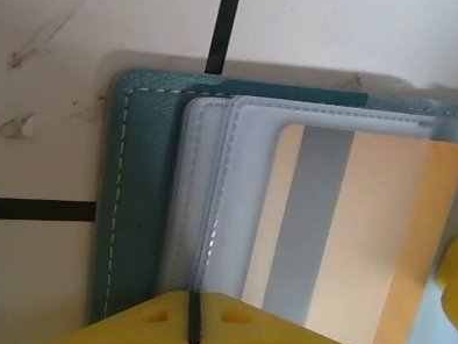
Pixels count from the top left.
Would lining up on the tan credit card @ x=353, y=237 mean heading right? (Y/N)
Y
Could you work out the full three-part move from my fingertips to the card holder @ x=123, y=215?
The move that takes the tool tip to the card holder @ x=123, y=215, in its own frame, is 1 inch left, 1 inch up and 0 inches forward.
